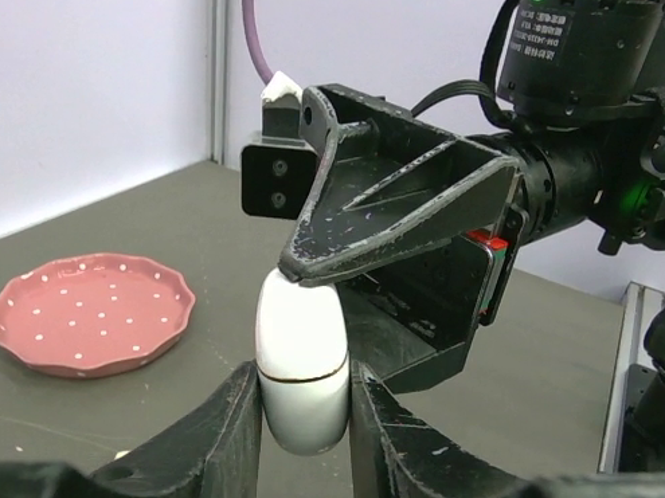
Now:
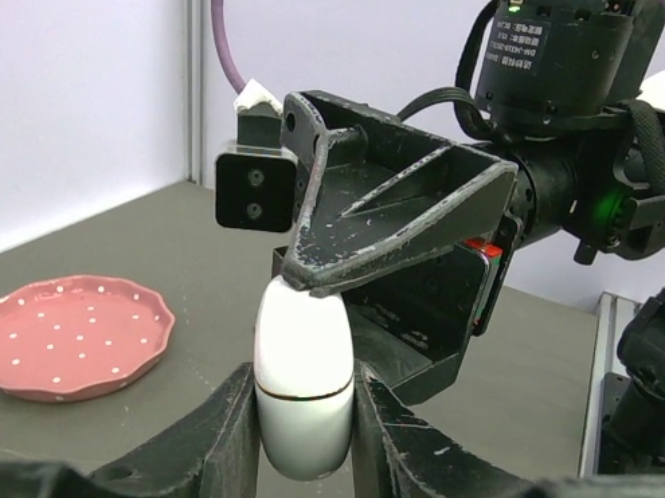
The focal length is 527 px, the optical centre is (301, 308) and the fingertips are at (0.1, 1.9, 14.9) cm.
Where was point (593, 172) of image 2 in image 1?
[620, 161]
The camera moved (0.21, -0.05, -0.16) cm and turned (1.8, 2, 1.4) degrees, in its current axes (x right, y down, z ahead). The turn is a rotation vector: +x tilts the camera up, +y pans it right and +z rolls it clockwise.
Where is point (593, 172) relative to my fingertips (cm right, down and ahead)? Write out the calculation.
In image 1: (620, 161)
Lens distortion: small
With the camera's turn undone = (620, 161) rotated by (-1.8, -2, -1.4) degrees = (590, 174)
Shift in x = 590 - 593 = -3 px, too small to triangulate
Depth ~ 25.7 cm
Right of the camera ~ 14.4 cm
Down from the camera ~ -6.7 cm
From the fingertips = (right, down, depth) - fingertips = (14.4, -6.7, 25.7) - (0.1, 1.9, 14.9) = (14.3, -8.6, 10.8) cm
Between the fingers? no
